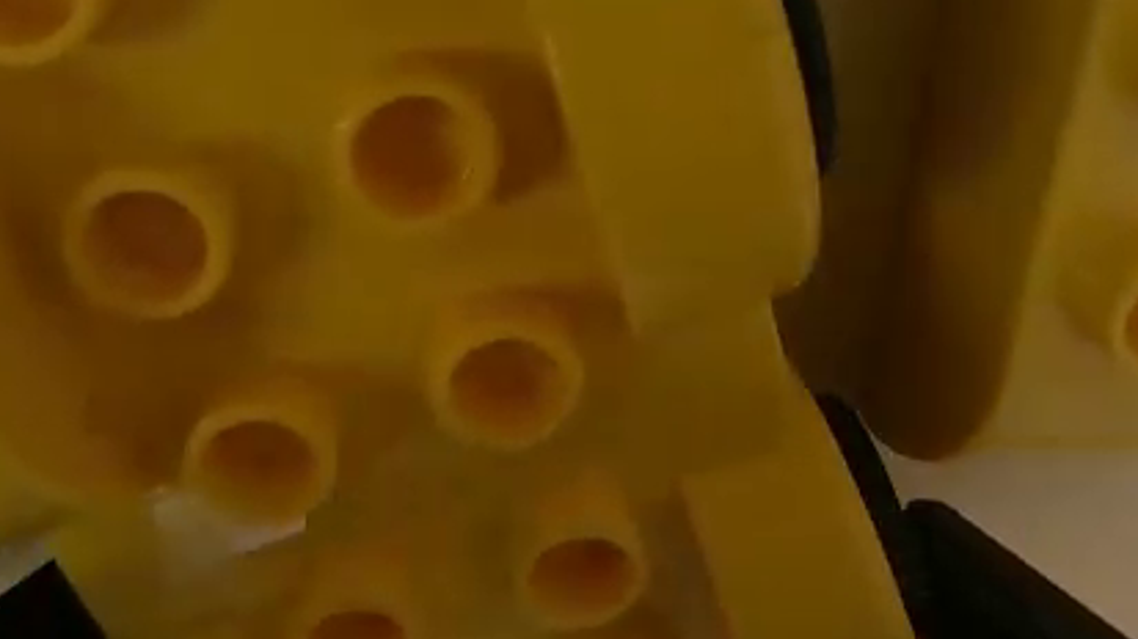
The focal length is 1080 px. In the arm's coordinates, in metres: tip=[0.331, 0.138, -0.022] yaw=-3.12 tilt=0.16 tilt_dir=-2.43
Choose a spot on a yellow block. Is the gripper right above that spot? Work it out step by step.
Yellow block: at (635, 34)
Where the gripper would land: (525, 568)
Offset right in the picture ≈ 0.002 m
Offset up in the picture ≈ 0.054 m
Picture right, in the arm's axes = (cos(yaw), sin(yaw)) = (cos(-3.12), sin(-3.12)) = (-1.000, -0.022)
Picture up, in the arm's axes = (-sin(yaw), cos(yaw)) = (0.022, -1.000)
Move = offset right × picture right + offset up × picture up = 0.002 × (-1.000, -0.022) + 0.054 × (0.022, -1.000) = (-0.001, -0.054) m
New position = tip + move = (0.331, 0.138) + (-0.001, -0.054) = (0.330, 0.084) m
Length of the move = √((-0.001)² + (-0.054)²) = 0.054 m
Lined up (within 0.02 m)? 0.054 ≥ 0.02, so no
